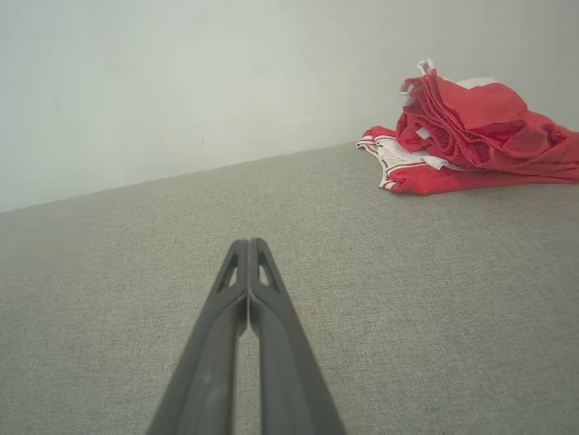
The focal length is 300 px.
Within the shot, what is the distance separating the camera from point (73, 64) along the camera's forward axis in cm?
50.5

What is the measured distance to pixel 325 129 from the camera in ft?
2.077

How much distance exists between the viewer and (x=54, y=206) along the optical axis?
42.5 centimetres

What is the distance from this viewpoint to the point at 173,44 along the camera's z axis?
0.511 meters

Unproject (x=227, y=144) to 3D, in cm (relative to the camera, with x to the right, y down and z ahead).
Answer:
(-13.2, -15.6, 62.7)

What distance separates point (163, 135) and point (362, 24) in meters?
0.433

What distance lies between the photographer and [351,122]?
0.631 meters

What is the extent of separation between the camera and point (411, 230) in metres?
0.280

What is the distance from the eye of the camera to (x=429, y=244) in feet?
0.867

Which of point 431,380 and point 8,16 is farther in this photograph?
point 8,16

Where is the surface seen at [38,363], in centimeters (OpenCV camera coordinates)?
(-19.5, 11.4, 20.7)

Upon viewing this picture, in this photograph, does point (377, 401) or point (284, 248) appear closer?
point (377, 401)

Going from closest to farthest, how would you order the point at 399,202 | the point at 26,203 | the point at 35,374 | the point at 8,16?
the point at 35,374 → the point at 399,202 → the point at 8,16 → the point at 26,203

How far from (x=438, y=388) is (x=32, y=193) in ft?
2.781

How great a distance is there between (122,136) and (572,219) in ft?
2.288

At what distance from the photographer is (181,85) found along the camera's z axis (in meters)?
0.550

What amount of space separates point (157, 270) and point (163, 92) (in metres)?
0.426

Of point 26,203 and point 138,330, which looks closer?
point 138,330

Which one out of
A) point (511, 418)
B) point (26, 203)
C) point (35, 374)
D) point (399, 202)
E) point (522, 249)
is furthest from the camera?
point (26, 203)

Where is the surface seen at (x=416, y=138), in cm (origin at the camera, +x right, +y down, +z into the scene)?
(15.6, -9.7, 38.0)

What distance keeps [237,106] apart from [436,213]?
1.431ft

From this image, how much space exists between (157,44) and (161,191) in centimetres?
29.6

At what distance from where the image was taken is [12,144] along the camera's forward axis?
1.863 ft
